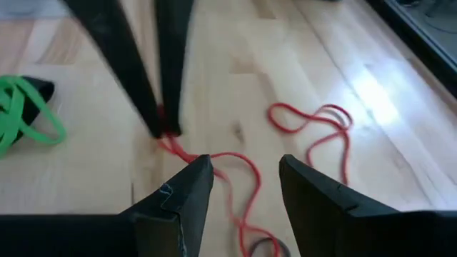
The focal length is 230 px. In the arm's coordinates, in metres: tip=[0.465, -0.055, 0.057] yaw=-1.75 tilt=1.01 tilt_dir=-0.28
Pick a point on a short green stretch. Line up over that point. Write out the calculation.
Short green stretch: pixel (13, 125)
Spot straight below the gripper: (228, 206)
Gap right in the picture ≈ -0.140 m
Gap up in the picture ≈ 0.036 m
Picture right, in the arm's axes = (cos(yaw), sin(yaw)) = (cos(-1.75), sin(-1.75)) = (-0.178, -0.984)
Picture up, in the arm's axes = (-sin(yaw), cos(yaw)) = (0.984, -0.178)
Move = gap right × picture right + gap up × picture up = -0.140 × (-0.178, -0.984) + 0.036 × (0.984, -0.178) = (0.060, 0.131) m
Goal = tip + move = (0.465, -0.055) + (0.060, 0.131) = (0.525, 0.076) m
Distance to move = √(0.060² + 0.131²) = 0.144 m
Lined up before moving (within 0.02 m)? 0.144 ≥ 0.02, so no
